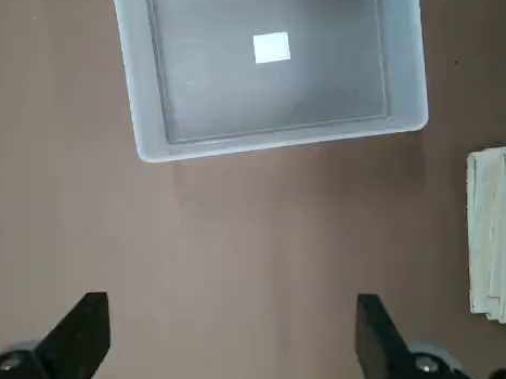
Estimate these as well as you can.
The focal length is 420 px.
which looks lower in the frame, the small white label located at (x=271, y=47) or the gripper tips The gripper tips.
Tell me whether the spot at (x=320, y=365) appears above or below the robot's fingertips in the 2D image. Below.
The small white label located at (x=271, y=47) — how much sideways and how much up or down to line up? 1.9 cm right and 15.3 cm up.
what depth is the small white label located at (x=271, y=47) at Around 55.3 cm.
